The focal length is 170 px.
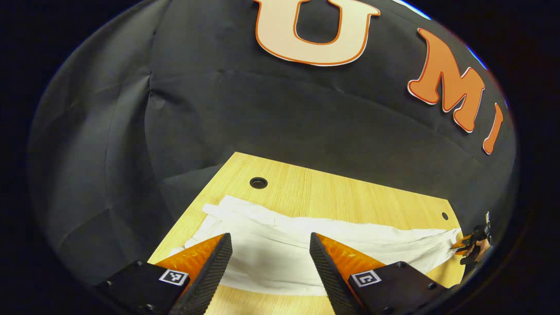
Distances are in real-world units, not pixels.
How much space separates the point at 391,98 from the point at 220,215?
569 mm

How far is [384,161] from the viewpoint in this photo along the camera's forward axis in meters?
0.51

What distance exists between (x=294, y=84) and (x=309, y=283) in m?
0.54

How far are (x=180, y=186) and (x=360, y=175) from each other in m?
0.71

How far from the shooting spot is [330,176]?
61.3 centimetres

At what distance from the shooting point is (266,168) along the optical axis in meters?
0.60

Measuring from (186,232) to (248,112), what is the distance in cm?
42.6

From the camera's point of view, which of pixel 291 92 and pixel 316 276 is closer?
pixel 316 276

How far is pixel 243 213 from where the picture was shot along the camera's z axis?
38.7cm

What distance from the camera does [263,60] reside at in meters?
0.36

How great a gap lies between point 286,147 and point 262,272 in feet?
1.46

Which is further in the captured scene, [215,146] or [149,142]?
[215,146]

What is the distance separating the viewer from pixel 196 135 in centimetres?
52.7

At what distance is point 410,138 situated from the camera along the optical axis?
407 millimetres

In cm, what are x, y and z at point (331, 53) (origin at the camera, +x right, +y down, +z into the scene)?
(12.5, -28.6, 30.6)

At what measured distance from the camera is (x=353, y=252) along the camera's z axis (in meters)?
0.10

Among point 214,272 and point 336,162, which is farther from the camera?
point 336,162

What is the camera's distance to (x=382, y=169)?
21.11 inches

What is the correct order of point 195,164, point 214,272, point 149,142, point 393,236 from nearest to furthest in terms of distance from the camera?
point 214,272 → point 393,236 → point 149,142 → point 195,164

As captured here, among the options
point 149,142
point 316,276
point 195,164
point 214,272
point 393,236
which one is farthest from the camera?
point 195,164

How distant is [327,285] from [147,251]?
872 millimetres

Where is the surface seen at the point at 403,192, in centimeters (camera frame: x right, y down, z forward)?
(57.1, 16.8, 58.3)

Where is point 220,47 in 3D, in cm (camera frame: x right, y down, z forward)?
(-15.6, -34.7, 33.4)
